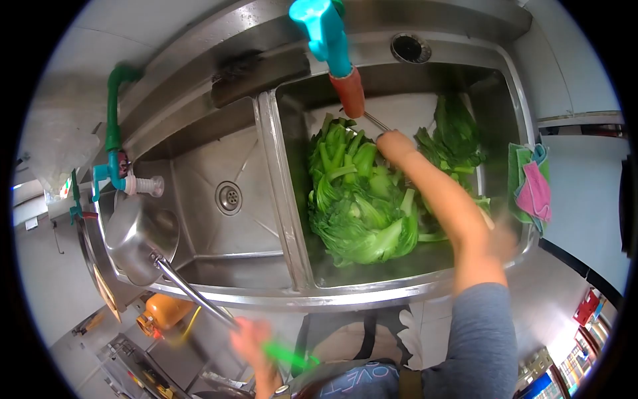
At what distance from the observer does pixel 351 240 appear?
1.411ft

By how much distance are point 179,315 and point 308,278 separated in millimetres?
1750

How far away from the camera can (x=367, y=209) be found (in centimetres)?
43.5

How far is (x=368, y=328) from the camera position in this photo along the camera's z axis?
433 millimetres

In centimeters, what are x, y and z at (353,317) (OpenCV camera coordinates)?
(8.3, 32.1, 51.8)

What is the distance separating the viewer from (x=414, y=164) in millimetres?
343

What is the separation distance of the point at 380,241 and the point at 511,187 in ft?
1.183

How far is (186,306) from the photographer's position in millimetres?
1376

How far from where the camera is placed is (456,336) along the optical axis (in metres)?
0.154

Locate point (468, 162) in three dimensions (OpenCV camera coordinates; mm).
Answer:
(414, -124, 469)

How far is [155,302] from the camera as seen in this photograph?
1129mm

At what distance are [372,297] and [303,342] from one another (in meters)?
0.294

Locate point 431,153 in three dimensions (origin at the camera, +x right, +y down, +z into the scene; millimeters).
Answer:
(284, -139, 478)

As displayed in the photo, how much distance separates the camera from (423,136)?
479mm

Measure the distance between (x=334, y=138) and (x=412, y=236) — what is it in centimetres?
29.8

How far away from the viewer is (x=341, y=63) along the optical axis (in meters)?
0.130
